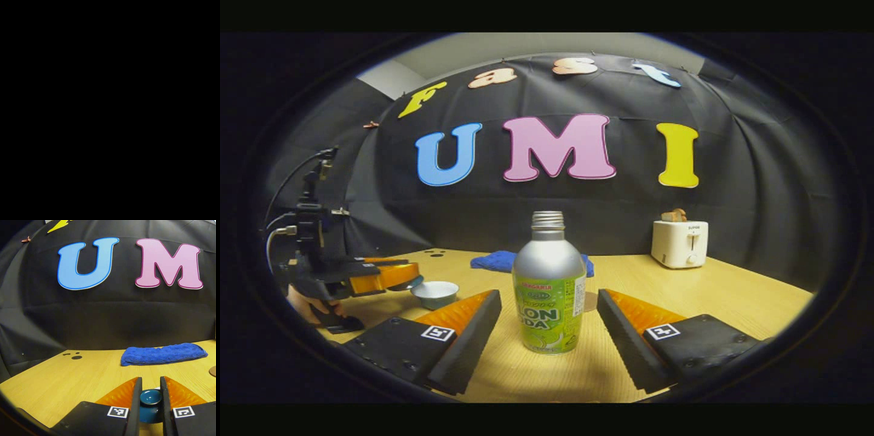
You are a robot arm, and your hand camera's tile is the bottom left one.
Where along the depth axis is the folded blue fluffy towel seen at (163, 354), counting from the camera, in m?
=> Approximately 0.419 m
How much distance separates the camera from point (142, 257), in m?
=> Approximately 0.458 m
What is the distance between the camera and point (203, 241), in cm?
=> Approximately 33.5 cm
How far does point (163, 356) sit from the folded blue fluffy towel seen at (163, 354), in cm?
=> Approximately 2.7 cm
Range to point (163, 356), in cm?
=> Approximately 39.5 cm
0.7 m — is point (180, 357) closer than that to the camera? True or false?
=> True
